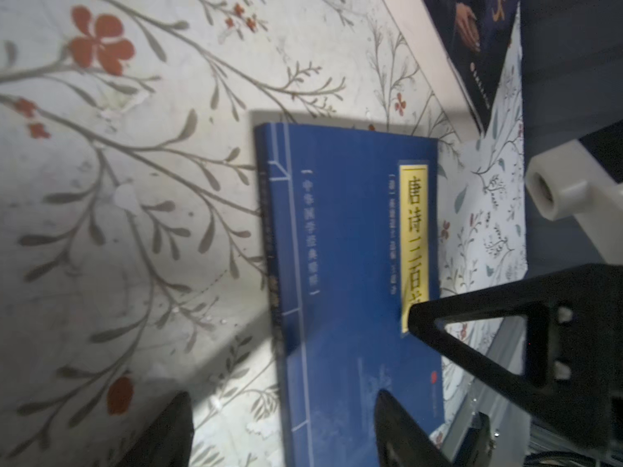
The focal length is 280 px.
(1) How far apart sideways are the gripper tips and the yellow label at x=414, y=246, and in what direction? Write numbers in words.
Solution: Seventy-seven millimetres to the right
(2) By how much should the gripper move forward to bring its tips level with the navy book at x=348, y=184? Write numbers in words.
Solution: Sixty millimetres
(3) For the yellow label at x=414, y=246, give the up-or-down offset from the gripper's boresight in the wrist image. Write numbers in words.
Solution: Sixteen millimetres up
(4) Should you shift left or right to be lined up with the navy book at x=348, y=184?
Solution: Right
(5) would 200 millimetres of forward travel leave the gripper short of the yellow label at x=414, y=246
Yes or no?
Solution: No
(6) In the eye-in-hand camera, how far vertically is the navy book at x=348, y=184 from the gripper's approach line? Write numbers in words.
Solution: Fifty-six millimetres up
